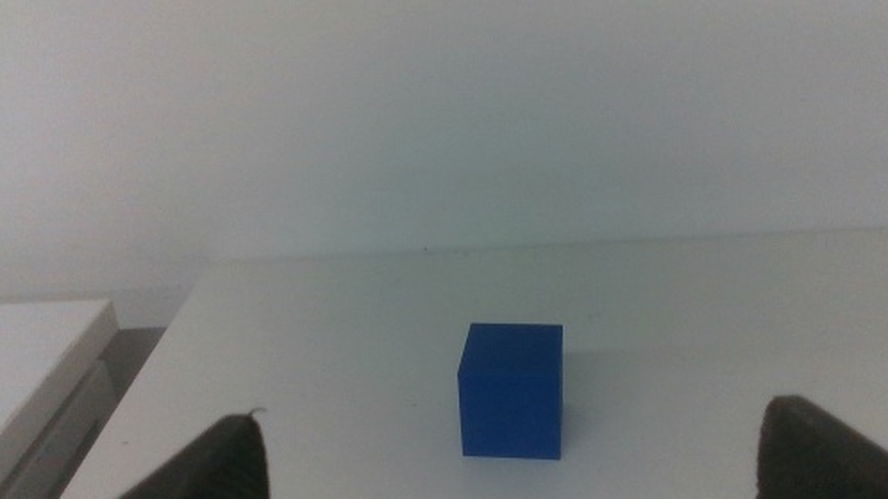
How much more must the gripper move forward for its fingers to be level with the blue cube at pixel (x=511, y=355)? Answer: 26.2 centimeters
